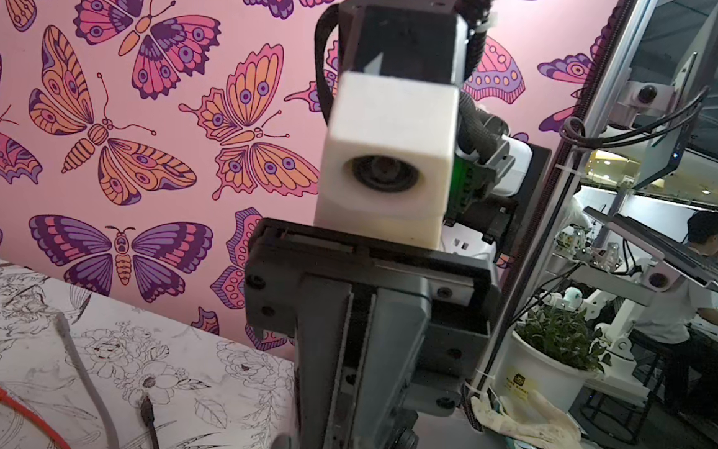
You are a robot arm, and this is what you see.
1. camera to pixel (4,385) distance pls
435 mm.
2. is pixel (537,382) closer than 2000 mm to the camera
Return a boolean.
True
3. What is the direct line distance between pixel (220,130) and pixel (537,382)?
714 mm.
